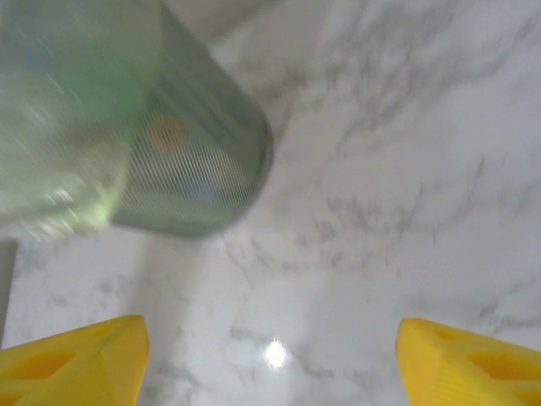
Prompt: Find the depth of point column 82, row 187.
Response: It's 24.4 centimeters away.

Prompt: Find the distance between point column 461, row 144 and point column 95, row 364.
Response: roughly 32.6 centimeters

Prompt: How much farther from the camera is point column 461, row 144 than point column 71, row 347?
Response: About 22.9 centimeters further away.

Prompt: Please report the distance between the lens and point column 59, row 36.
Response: The depth is 18.5 centimeters.

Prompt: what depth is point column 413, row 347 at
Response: Estimated at 8.4 centimeters.

